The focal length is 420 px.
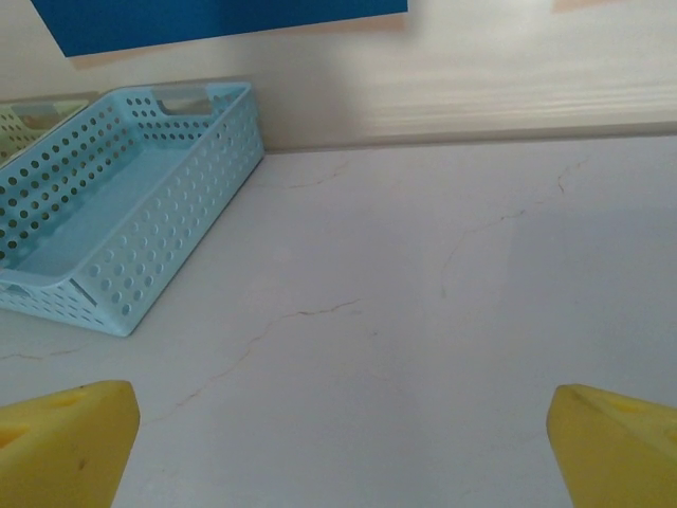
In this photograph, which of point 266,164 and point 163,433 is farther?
point 266,164

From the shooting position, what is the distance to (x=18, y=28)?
19.30 inches

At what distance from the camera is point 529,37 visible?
390 millimetres

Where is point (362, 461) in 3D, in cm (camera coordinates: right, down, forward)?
(1.5, 12.0, 23.8)

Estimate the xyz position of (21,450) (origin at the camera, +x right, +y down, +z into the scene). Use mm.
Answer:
(-49, 30, 64)

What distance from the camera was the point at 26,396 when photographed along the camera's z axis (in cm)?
31.2

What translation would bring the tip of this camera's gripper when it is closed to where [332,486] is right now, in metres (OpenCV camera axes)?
(-0.003, 0.097, 0.138)

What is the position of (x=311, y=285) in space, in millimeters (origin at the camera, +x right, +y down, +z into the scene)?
(-20, 25, 341)

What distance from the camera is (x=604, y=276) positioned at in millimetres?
297

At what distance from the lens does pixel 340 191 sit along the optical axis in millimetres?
425

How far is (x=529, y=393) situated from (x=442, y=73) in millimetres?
327

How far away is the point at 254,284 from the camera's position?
1.159ft

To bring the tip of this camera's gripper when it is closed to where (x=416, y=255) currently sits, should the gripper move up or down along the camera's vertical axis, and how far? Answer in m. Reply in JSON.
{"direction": "up", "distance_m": 0.032}

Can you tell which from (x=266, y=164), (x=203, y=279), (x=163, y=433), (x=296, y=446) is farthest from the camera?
(x=266, y=164)

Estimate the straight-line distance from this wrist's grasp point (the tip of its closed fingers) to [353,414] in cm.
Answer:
17.8

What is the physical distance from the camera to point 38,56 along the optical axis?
0.512m

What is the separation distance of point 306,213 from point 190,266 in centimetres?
11.9

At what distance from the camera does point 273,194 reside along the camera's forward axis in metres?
0.441

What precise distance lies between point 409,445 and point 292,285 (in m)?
0.156

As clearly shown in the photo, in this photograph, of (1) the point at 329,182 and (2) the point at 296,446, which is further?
(1) the point at 329,182

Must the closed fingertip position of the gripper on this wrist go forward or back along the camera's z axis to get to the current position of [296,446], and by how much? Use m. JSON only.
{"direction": "forward", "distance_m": 0.157}

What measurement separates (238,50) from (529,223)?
353 millimetres

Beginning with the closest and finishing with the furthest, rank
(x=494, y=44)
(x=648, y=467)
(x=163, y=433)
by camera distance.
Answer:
(x=648, y=467), (x=163, y=433), (x=494, y=44)

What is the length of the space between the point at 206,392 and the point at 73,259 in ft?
0.775

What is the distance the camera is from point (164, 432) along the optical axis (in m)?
0.273

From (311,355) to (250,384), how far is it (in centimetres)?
4.7
